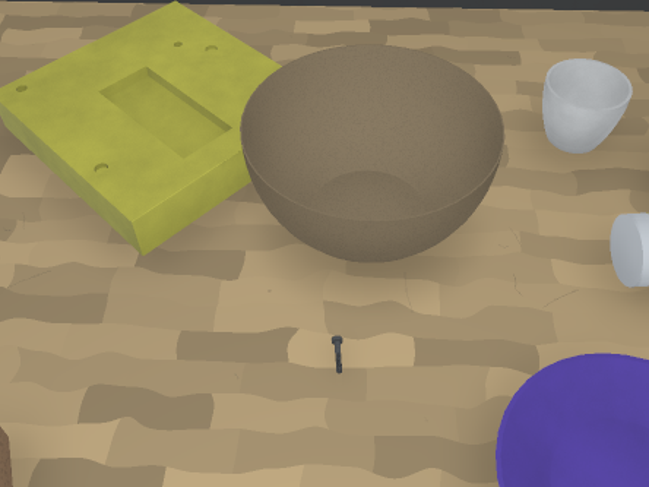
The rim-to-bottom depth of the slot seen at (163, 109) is 1cm.
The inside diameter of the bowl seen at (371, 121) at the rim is 18cm.
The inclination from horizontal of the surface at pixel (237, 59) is 0°.
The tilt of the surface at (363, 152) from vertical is 44°.
